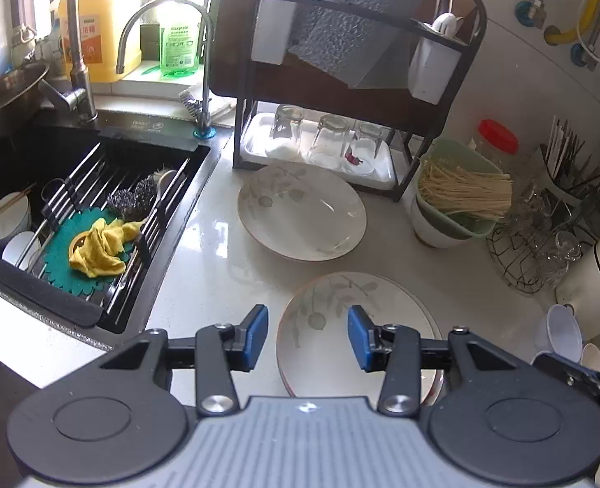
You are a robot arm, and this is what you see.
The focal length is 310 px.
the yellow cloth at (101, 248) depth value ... 16.4 inches
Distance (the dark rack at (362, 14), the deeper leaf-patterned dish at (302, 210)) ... 11.8 inches
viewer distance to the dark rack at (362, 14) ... 11.7 inches
